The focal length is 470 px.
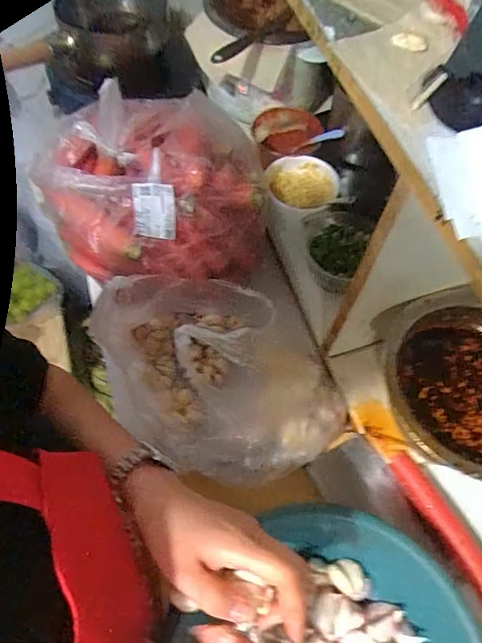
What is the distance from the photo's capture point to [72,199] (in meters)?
0.596

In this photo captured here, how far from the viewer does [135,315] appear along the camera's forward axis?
52.7 centimetres

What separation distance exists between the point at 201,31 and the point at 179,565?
0.707 metres

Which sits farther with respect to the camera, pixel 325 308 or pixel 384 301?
pixel 325 308

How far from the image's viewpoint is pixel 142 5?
2.384 feet

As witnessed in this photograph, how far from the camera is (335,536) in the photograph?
46.7 cm

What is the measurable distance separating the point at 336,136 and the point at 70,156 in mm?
390

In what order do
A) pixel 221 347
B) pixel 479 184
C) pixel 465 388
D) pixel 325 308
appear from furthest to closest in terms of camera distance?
pixel 325 308 > pixel 465 388 > pixel 221 347 > pixel 479 184

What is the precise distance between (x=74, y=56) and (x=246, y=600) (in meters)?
0.730

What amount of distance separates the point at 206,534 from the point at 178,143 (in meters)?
0.441

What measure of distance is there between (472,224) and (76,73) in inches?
25.93

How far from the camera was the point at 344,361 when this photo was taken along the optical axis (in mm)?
623

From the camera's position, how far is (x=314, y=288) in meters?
0.660

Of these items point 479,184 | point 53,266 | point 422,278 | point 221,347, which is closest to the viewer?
point 479,184

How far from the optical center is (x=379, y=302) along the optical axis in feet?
1.774

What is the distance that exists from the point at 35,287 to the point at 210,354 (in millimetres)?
668

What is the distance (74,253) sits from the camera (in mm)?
639

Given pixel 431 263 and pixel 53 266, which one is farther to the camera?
pixel 53 266

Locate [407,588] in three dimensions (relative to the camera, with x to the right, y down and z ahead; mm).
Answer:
(161, 258, 459)

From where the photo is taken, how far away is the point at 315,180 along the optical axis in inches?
29.25

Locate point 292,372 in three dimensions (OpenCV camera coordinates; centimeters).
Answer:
(5.8, 5.7, 53.6)

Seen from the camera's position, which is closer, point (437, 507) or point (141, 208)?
point (437, 507)

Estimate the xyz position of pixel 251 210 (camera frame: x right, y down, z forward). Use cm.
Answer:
(1.3, -14.4, 61.8)
